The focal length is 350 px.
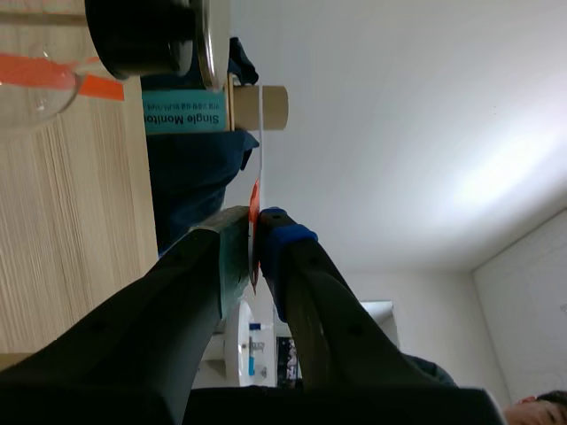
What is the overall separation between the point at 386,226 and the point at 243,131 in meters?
1.47

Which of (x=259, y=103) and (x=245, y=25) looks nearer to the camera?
(x=259, y=103)

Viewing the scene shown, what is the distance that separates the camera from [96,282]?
0.33m

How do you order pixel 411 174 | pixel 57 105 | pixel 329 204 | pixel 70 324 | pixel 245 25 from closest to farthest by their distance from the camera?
pixel 57 105 → pixel 70 324 → pixel 245 25 → pixel 411 174 → pixel 329 204

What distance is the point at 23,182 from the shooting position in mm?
236

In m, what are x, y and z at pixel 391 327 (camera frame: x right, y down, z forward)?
(0.738, 0.844, 2.493)

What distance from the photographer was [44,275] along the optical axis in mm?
258

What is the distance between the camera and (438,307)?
8.280 feet

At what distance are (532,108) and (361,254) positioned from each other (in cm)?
134.9

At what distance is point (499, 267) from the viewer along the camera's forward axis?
2.27 meters

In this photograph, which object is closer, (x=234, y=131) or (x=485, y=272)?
(x=234, y=131)

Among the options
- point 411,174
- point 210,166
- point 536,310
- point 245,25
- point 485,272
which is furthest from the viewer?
point 485,272

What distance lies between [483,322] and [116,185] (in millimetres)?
2757

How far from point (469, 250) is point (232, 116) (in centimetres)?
211.0

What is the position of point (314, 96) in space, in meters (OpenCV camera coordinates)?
(0.079, -0.361, 1.092)

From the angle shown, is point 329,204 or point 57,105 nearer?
point 57,105

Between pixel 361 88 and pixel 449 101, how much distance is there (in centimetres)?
30.1

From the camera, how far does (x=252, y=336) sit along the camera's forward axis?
248.3cm

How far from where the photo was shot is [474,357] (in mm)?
2393

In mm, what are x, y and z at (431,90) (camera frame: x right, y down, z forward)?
(442, -373, 1072)

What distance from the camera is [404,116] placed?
1.17 metres

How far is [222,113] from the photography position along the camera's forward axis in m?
0.56

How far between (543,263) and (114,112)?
2.24 metres
